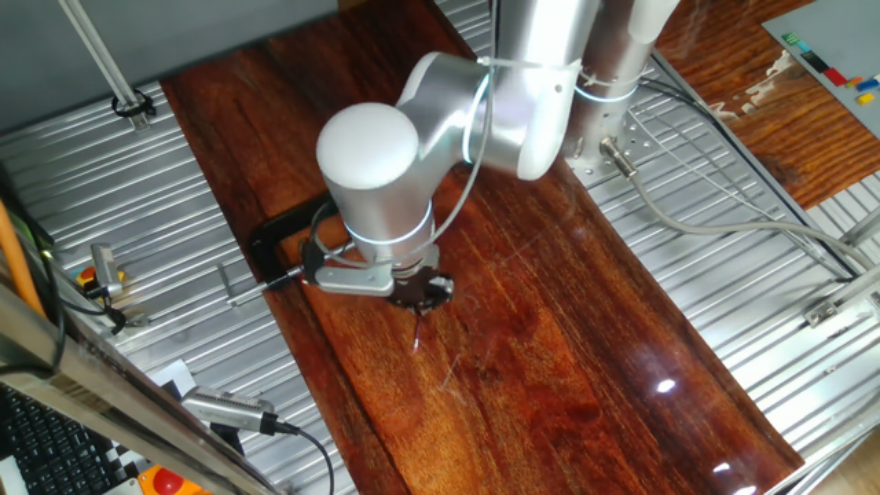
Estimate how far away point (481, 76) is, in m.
0.63
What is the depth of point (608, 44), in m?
0.98
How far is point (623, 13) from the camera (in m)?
0.92
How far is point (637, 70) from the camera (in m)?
1.03
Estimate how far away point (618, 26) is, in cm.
94.4
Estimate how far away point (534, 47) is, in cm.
59.1
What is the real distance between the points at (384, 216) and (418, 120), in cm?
10.0
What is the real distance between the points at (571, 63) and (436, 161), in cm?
15.8
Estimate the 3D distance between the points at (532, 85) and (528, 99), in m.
0.01
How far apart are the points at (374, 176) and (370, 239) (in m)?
0.12
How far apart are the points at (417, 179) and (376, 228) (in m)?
0.07
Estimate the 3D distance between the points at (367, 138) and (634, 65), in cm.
63.1
